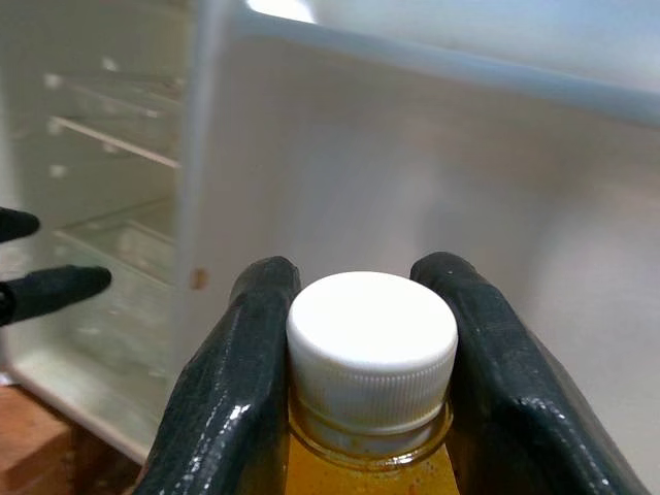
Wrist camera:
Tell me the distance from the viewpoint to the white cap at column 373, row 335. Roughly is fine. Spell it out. Sixty-three millimetres
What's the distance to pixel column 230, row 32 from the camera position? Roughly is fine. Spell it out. Two hundred seven millimetres
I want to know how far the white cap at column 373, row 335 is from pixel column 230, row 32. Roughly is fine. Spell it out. One hundred ninety-five millimetres
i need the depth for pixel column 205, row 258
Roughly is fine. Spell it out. Two hundred seventy-two millimetres
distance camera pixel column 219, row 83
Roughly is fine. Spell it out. Two hundred twenty-two millimetres
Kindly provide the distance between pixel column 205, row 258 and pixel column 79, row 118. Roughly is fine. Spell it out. Four hundred ninety-six millimetres
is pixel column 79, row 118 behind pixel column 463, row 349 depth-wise Yes
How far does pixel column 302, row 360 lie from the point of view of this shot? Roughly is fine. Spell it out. Sixty-two millimetres
